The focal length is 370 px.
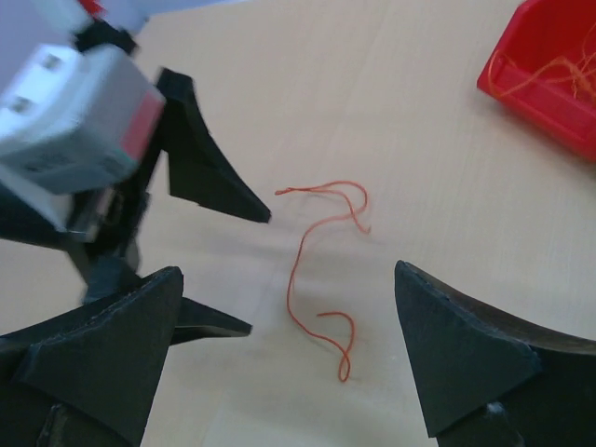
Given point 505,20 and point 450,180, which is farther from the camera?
point 505,20

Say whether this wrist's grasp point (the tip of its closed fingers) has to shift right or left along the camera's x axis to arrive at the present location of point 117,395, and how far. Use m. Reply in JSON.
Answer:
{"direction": "left", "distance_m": 0.044}

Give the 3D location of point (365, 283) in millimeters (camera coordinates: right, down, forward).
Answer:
(54, 47, 302)

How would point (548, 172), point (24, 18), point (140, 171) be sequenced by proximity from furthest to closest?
1. point (24, 18)
2. point (548, 172)
3. point (140, 171)

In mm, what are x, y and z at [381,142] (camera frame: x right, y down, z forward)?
(80, -82, 363)

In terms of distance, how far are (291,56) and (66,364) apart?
1.581ft

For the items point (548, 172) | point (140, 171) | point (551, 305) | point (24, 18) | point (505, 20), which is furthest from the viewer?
point (24, 18)

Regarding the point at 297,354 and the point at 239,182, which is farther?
the point at 297,354

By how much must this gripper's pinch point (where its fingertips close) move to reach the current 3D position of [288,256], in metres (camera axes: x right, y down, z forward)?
(-0.005, 0.009, 0.192)

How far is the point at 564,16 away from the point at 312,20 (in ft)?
0.99

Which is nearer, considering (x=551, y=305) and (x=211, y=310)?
(x=211, y=310)

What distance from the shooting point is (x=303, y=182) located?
1.233ft

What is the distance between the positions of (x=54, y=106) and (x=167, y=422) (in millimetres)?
281

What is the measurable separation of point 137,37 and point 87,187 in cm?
67.8

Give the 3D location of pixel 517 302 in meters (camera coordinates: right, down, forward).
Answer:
(0.152, 0.053, 0.255)

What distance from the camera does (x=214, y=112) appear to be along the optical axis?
488 mm

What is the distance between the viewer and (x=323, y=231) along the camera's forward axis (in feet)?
1.12

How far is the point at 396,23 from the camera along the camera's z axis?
0.44m

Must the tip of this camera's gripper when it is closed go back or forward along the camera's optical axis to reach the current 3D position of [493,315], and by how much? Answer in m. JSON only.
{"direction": "back", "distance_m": 0.058}

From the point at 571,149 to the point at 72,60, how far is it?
340mm

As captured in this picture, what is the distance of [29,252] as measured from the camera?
49.1 cm

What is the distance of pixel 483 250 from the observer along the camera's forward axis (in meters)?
0.28

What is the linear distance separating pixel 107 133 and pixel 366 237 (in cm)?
23.6

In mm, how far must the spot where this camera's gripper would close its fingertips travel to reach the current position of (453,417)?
77

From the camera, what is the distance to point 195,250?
0.39m

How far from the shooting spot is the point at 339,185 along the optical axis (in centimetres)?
35.8

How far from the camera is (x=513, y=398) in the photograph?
0.07 meters
